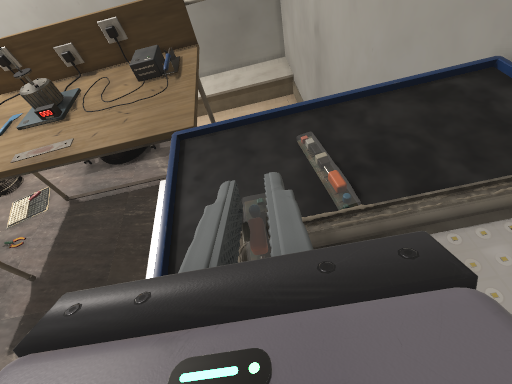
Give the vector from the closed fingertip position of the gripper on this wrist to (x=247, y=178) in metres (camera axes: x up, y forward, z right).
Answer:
(0.016, 0.116, -0.008)

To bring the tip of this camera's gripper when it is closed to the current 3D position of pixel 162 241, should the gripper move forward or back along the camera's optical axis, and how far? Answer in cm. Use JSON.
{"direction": "forward", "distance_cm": 7.1}

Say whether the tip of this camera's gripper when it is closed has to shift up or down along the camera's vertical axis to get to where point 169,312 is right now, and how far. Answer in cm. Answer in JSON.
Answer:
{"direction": "down", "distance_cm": 3.0}

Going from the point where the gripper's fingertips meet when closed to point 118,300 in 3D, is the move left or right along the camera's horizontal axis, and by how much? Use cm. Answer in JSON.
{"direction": "left", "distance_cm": 3.6}

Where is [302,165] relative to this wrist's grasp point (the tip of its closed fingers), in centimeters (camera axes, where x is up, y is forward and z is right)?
(3.1, 11.3, 5.6)

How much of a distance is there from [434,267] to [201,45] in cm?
234.1

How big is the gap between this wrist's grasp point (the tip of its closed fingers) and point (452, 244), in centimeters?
15.7

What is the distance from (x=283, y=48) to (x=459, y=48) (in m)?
1.94

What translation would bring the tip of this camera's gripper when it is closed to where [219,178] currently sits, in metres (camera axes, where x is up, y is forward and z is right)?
(0.016, 0.125, -0.042)

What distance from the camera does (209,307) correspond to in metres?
0.06

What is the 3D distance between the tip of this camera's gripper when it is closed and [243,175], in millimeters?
123

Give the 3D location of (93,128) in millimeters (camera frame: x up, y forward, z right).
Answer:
(212, 860, -544)

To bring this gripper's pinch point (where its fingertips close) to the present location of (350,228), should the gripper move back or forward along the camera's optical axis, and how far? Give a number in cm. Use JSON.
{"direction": "forward", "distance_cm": 2.1}

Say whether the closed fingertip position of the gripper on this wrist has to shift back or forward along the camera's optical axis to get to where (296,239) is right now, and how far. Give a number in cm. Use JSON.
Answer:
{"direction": "back", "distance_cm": 8.7}

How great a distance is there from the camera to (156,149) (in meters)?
1.98

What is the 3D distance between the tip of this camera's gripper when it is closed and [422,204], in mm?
136

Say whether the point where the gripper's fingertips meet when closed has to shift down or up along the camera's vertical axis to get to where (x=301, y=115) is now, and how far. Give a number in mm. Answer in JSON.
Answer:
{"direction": "up", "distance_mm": 106}

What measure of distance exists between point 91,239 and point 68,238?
0.17m

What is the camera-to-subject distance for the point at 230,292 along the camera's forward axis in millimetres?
66

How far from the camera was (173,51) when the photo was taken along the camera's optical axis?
1.06 meters
